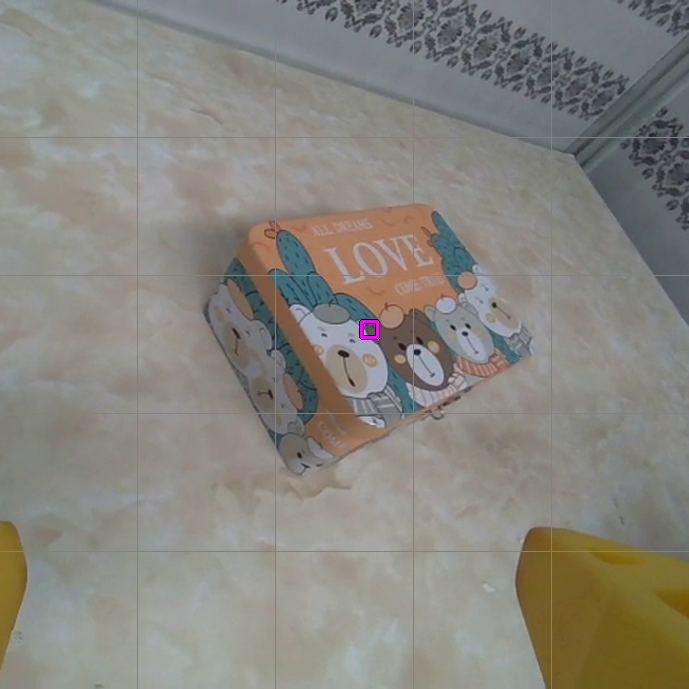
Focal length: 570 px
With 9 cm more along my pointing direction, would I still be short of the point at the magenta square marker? yes
